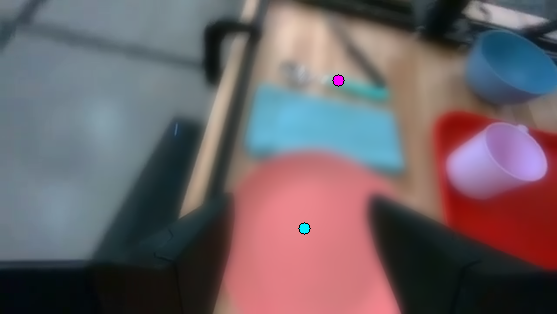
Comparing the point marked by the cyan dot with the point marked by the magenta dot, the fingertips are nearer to the point marked by the cyan dot.
